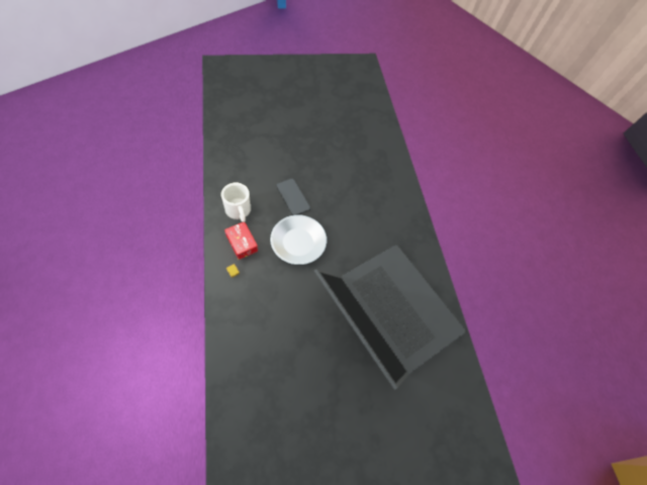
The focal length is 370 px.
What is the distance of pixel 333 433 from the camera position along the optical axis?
93.4cm

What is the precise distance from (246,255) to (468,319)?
4.941ft

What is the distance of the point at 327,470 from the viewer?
896mm

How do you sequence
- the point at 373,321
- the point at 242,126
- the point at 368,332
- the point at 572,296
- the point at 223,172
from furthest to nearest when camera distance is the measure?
the point at 572,296 → the point at 242,126 → the point at 223,172 → the point at 373,321 → the point at 368,332

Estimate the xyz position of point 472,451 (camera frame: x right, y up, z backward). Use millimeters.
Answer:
(381, -533, -947)

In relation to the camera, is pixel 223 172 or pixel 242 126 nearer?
pixel 223 172

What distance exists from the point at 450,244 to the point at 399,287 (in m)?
1.35

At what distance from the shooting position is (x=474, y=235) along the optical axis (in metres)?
2.39

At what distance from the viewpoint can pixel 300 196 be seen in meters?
1.25

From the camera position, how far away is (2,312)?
1889 mm

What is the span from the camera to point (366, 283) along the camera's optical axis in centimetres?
112.4

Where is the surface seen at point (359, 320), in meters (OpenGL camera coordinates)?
(0.091, -0.199, -0.943)

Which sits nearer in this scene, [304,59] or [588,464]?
[304,59]

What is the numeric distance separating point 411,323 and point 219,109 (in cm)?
104.6

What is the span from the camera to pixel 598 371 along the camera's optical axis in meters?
2.05

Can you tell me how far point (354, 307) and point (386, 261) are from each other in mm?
238

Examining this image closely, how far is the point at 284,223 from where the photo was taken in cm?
118.7

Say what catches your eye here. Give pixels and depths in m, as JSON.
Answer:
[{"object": "laptop", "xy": [393, 312], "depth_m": 1.087}, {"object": "plate", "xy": [298, 239], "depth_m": 1.180}, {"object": "phone", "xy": [293, 197], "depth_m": 1.249}, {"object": "mug", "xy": [236, 197], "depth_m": 1.224}]
